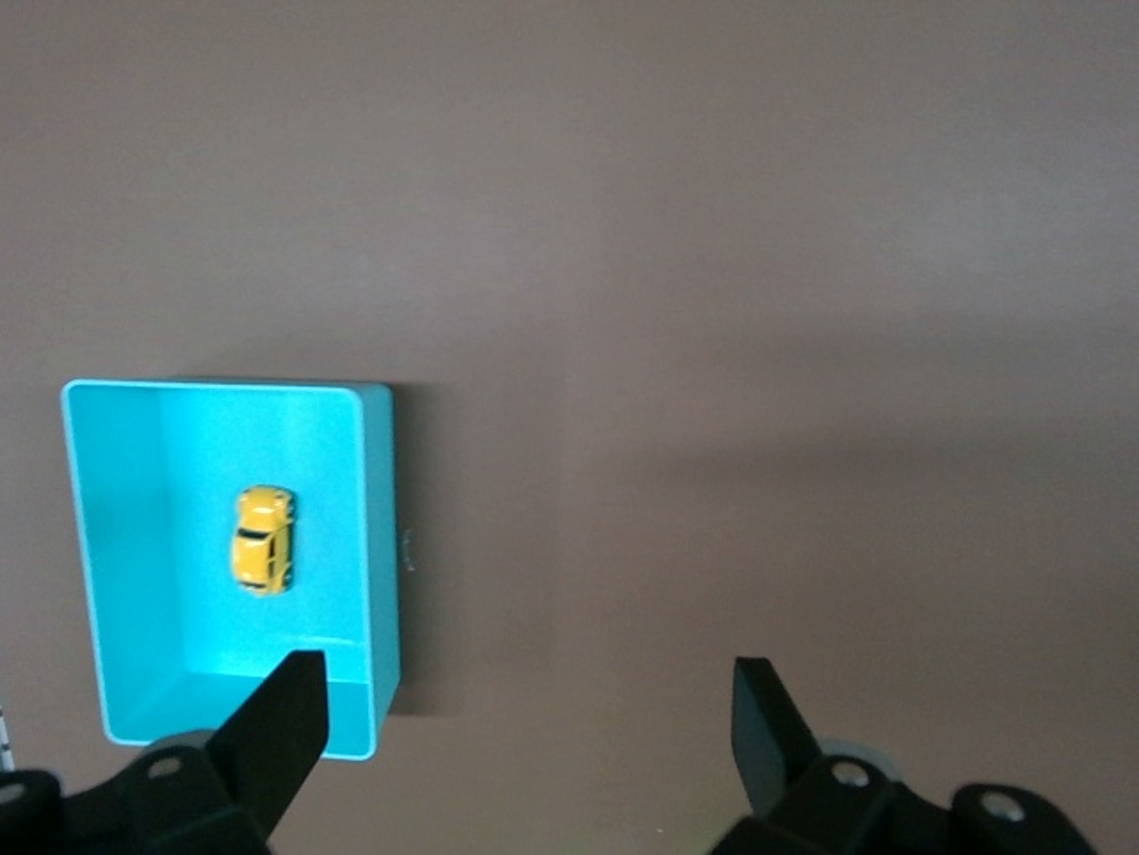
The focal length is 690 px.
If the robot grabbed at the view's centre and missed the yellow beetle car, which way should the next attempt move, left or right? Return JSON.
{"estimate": "left"}
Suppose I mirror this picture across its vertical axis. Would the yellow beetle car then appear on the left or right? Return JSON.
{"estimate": "right"}
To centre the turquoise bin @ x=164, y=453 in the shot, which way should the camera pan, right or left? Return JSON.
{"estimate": "left"}
